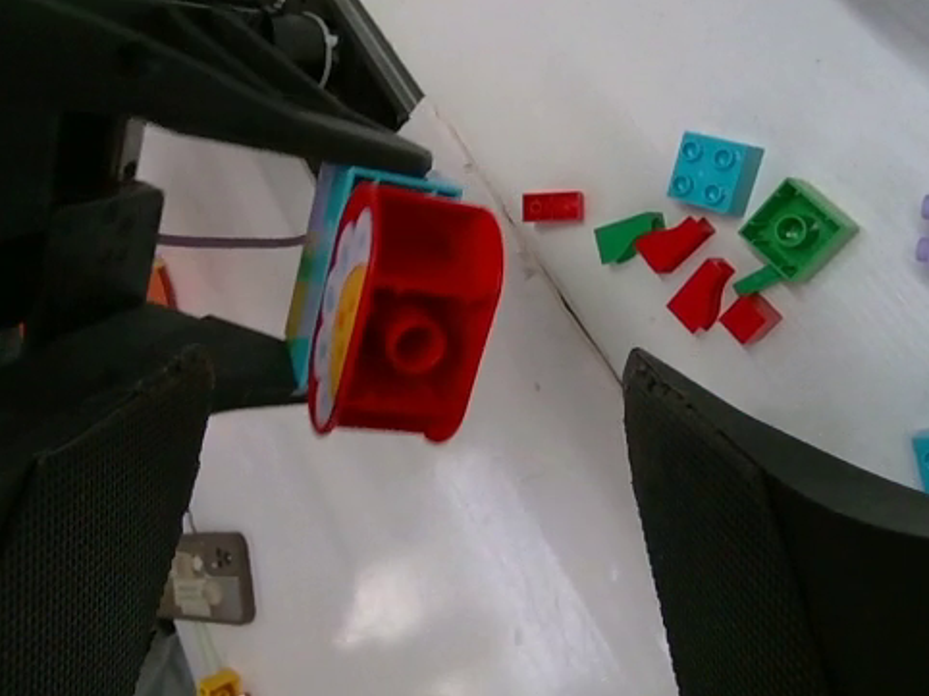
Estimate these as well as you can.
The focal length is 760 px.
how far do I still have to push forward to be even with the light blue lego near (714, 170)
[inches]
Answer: 6.8 inches
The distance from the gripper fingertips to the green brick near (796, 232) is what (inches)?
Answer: 9.2 inches
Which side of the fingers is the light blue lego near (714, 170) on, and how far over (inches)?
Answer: 4.9 inches to the right
